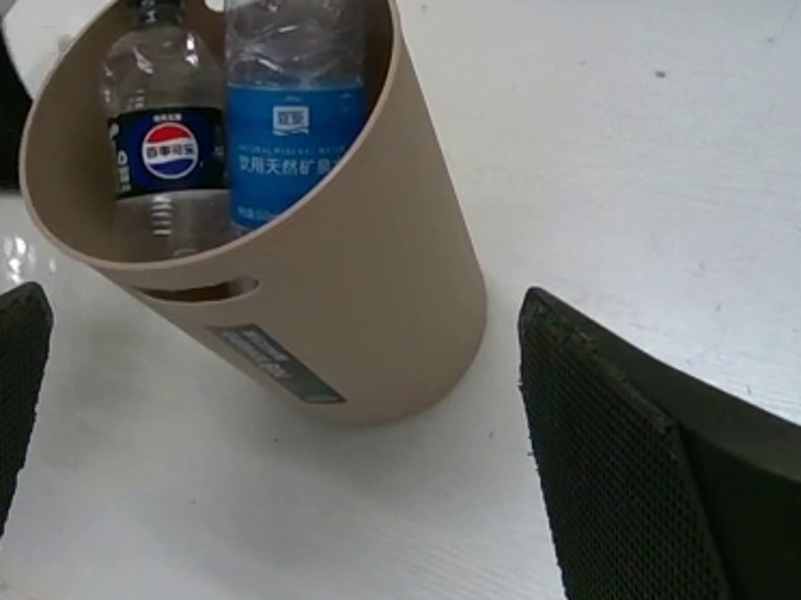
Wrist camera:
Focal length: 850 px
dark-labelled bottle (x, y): (162, 134)
